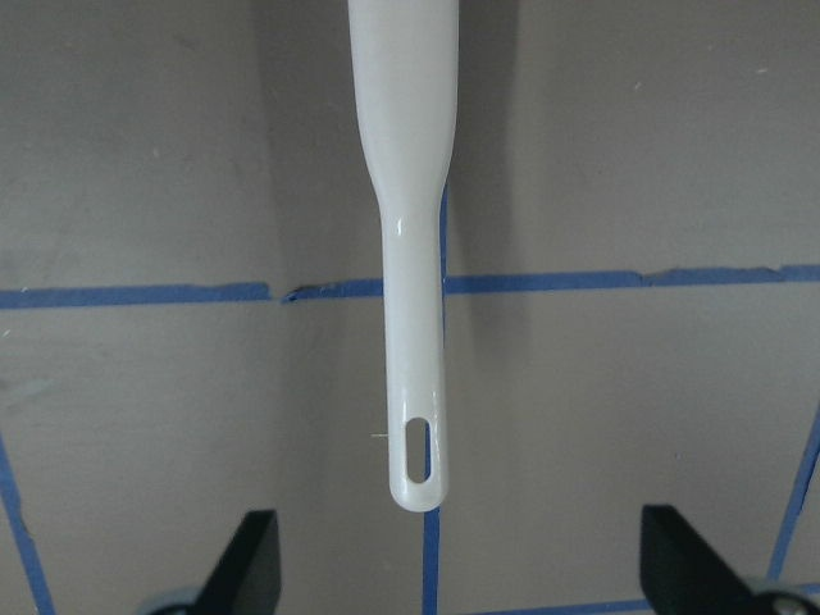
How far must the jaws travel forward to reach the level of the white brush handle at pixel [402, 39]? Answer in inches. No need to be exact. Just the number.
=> 2
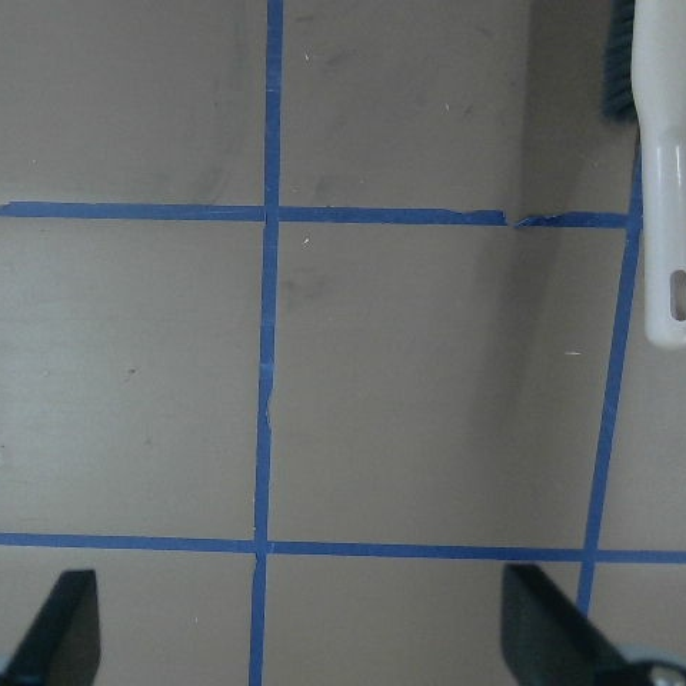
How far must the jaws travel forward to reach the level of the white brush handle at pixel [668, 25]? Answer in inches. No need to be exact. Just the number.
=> 9
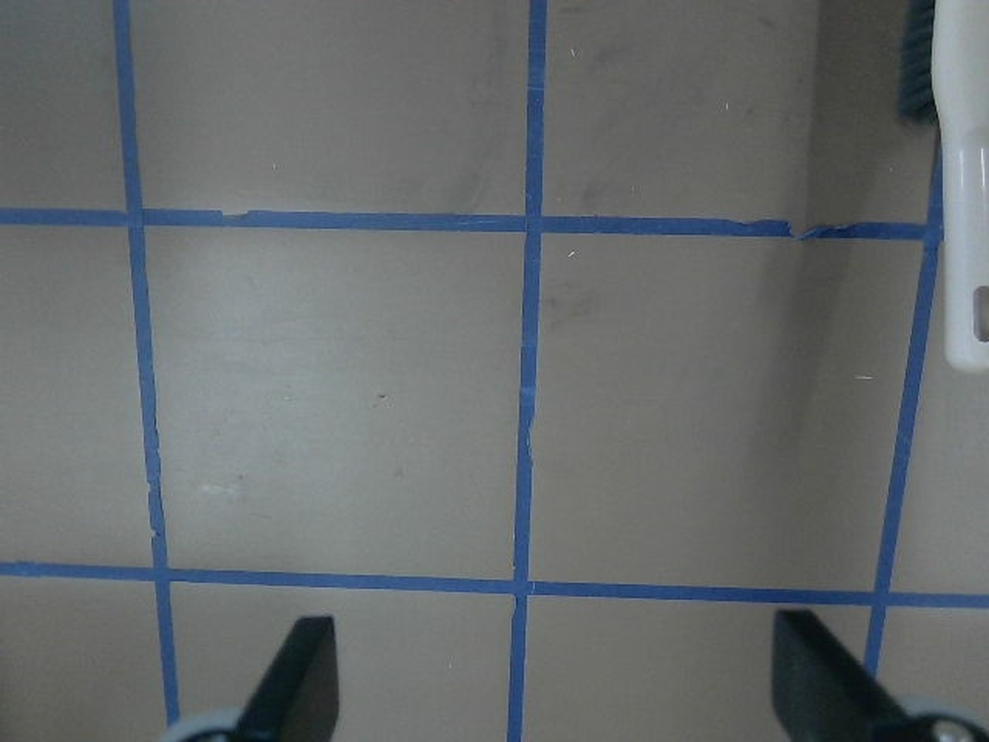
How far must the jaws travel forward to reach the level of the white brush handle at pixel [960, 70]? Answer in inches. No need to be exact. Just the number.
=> 8
